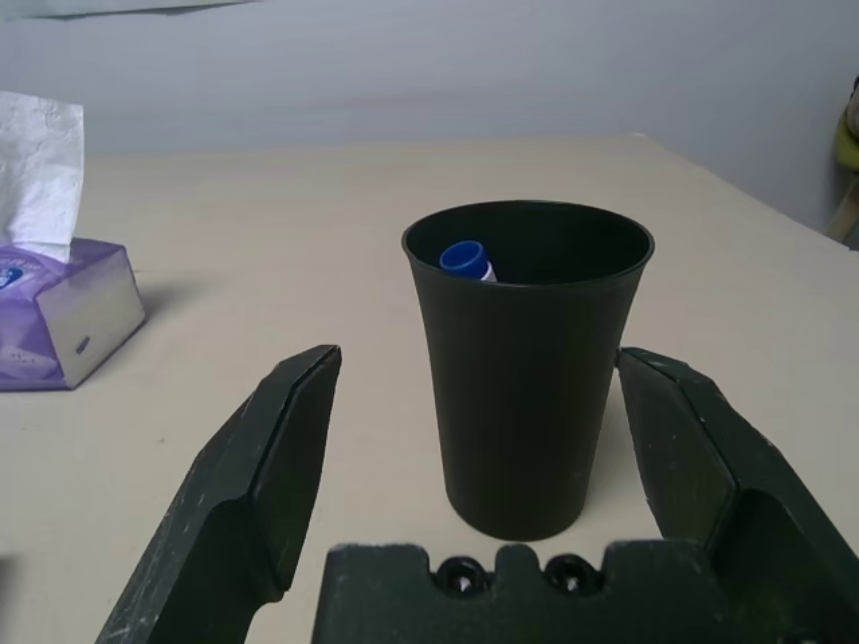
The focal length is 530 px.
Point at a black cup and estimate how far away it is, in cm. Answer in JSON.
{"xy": [524, 345], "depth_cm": 15.9}
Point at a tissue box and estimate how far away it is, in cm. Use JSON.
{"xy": [67, 314], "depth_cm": 31.7}
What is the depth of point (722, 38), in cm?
124.2
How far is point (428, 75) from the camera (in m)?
1.290
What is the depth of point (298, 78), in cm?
130.1
